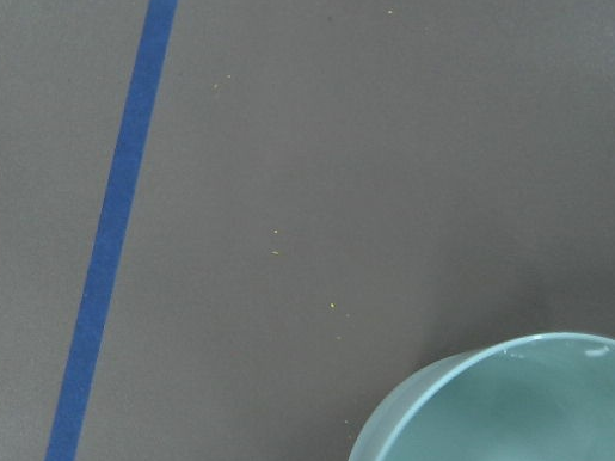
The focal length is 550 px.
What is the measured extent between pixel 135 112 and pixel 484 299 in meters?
0.15

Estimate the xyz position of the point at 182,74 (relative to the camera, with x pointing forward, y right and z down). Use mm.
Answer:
(210, -47, -58)

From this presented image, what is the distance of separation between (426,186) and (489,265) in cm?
3.8

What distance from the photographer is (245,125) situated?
0.687 feet

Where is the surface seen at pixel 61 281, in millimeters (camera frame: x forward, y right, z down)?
(202, -90, 19)

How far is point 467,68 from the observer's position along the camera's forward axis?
21.6 centimetres

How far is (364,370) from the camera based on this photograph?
0.20 metres

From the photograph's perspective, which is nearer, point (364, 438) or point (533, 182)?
point (364, 438)

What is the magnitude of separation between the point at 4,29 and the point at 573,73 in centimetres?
21.7

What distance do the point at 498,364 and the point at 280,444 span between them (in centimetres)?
8.5

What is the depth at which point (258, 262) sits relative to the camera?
205 millimetres

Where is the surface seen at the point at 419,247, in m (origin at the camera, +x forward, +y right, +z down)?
(0.210, 0.042, 0.007)

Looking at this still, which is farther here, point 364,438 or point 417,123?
point 417,123

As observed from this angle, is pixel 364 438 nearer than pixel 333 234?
Yes

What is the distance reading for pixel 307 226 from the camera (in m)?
0.21

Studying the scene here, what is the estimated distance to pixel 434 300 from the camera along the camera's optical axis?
0.684 feet

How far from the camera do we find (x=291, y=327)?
20.4 cm

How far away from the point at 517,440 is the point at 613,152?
4.58 inches

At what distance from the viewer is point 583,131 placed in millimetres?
217

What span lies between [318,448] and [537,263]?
109mm

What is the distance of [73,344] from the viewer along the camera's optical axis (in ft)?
0.66
